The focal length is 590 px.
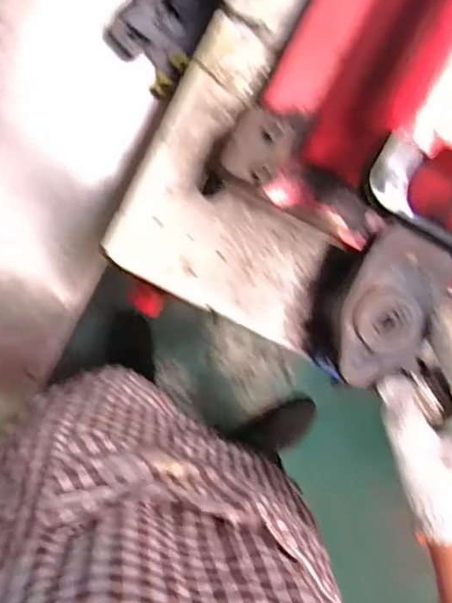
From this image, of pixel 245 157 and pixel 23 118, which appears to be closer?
pixel 245 157

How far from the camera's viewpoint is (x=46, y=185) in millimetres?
609

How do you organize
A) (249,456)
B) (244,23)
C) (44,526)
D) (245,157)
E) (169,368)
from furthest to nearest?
(169,368)
(249,456)
(244,23)
(245,157)
(44,526)

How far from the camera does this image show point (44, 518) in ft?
1.235

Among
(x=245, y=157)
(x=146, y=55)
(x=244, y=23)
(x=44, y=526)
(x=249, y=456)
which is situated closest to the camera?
(x=44, y=526)

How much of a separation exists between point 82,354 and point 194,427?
2.350 feet

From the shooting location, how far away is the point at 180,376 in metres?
1.398

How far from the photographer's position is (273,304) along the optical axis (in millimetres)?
480

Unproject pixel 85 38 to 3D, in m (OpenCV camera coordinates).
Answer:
(-0.140, -0.264, 0.594)

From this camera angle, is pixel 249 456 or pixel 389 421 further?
pixel 249 456

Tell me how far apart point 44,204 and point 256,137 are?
0.965 feet

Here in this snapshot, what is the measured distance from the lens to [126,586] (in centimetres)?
29.2

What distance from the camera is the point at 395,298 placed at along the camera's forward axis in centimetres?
42.3

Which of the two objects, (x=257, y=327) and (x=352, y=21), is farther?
(x=257, y=327)

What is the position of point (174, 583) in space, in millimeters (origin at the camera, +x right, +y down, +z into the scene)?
(-27, 151, 317)

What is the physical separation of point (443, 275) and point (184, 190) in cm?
20.5

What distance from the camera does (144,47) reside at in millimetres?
580

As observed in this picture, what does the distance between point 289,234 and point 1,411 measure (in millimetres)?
362

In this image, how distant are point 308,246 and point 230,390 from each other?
985mm

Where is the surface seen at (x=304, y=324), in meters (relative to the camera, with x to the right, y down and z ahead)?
(0.065, 0.019, 0.491)

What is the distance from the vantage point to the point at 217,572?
357 millimetres

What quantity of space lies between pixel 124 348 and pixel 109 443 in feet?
2.714

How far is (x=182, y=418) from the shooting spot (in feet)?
2.350
